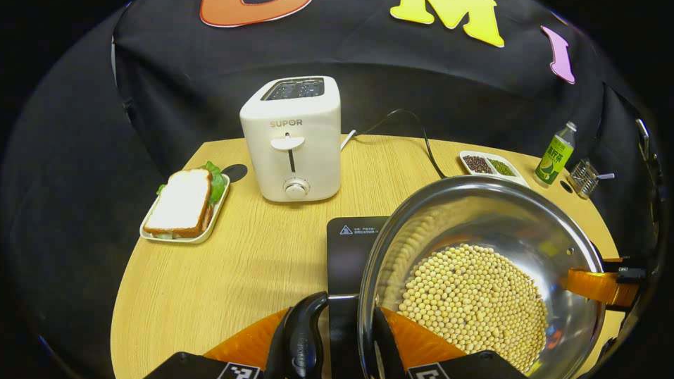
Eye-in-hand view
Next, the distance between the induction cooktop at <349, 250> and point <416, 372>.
156 millimetres

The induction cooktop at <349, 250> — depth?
206 millimetres

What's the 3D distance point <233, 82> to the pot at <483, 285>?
586 millimetres

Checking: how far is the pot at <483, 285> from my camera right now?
162 millimetres

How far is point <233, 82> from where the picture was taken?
416 millimetres

